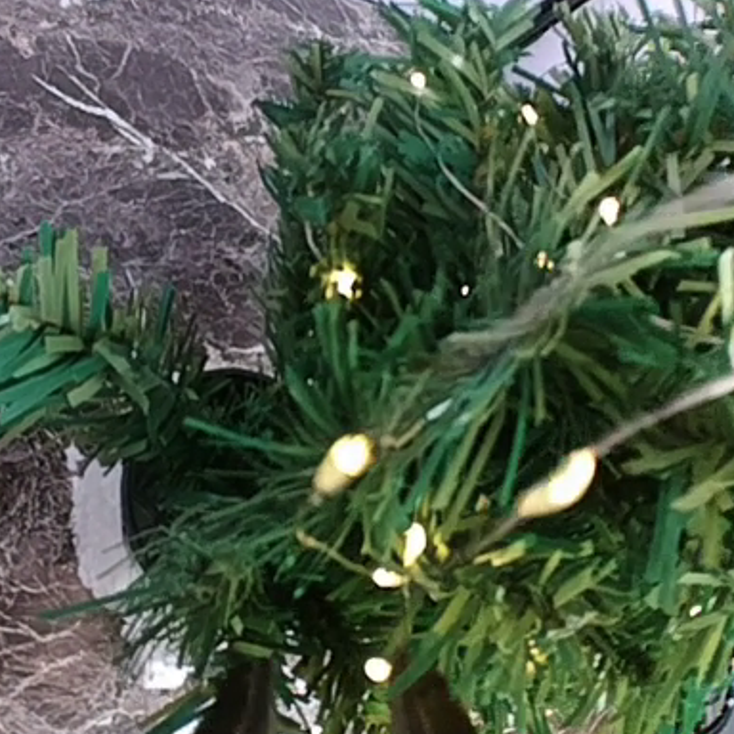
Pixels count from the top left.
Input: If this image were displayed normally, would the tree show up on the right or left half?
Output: right
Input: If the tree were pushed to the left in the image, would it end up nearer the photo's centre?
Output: yes
